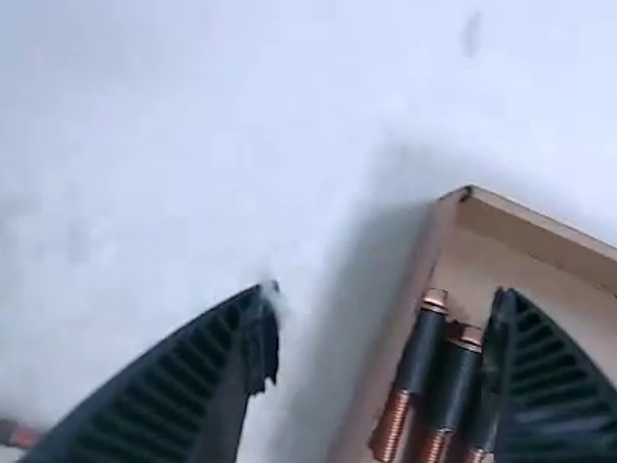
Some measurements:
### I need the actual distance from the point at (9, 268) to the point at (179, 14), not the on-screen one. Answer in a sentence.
The distance is about 12.6 cm.

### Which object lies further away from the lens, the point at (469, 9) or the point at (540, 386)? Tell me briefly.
Looks like the point at (469, 9).

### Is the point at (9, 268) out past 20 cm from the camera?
Yes

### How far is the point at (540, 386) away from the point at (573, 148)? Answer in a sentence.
I get 22.5 cm.

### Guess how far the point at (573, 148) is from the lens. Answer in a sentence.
The camera is 29.9 cm from the point at (573, 148).

